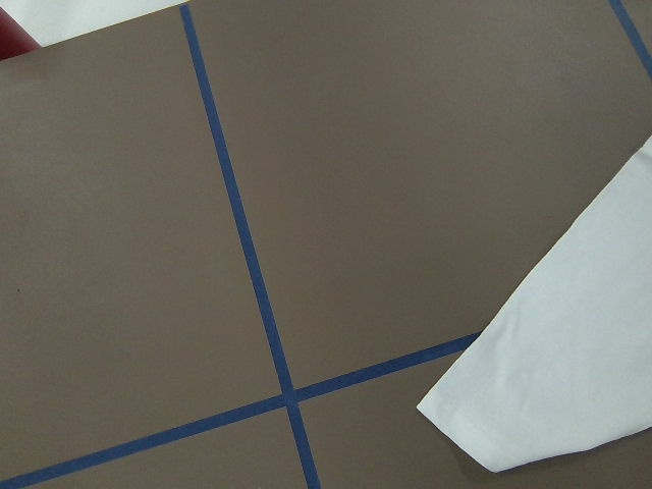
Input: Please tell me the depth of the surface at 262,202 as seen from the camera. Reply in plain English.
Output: The picture puts the surface at 262,202 at a depth of 43.1 cm.
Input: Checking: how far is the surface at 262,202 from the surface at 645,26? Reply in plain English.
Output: The real-world distance between the surface at 262,202 and the surface at 645,26 is approximately 40.0 cm.
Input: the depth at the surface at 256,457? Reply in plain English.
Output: The camera sees the surface at 256,457 at a depth of 38.2 cm.
